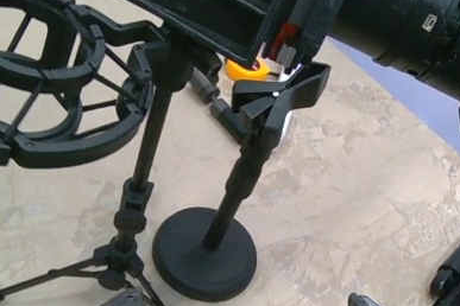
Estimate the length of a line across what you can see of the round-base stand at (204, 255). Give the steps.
Real span: about 10.9 cm
Opposite edges: (156, 232), (253, 278)
Span in the image = sqrt((253 - 156)^2 + (278 - 232)^2) = 107 px
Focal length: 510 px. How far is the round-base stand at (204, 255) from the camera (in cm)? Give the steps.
Depth = focal length * real span / span in the image = 510 * 10.9 / 107 = 52.0 cm
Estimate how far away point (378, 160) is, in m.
0.754
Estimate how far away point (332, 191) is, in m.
0.675
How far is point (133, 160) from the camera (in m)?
0.580
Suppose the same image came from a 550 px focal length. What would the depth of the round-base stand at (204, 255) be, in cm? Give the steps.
Depth = focal length * real span / span in the image = 550 * 10.9 / 107 = 56.0 cm
